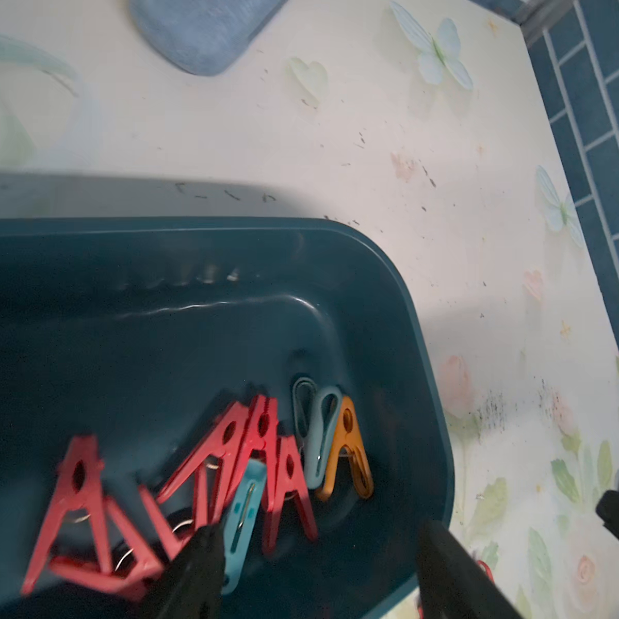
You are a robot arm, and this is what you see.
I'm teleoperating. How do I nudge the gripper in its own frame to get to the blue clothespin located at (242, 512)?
Left by 38 millimetres / down by 63 millimetres / forward by 52 millimetres

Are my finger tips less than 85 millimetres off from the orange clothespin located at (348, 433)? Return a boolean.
False

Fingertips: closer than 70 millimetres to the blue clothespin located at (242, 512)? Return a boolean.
False

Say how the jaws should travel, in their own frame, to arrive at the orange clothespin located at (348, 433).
Right by 17 millimetres / down by 58 millimetres / forward by 98 millimetres

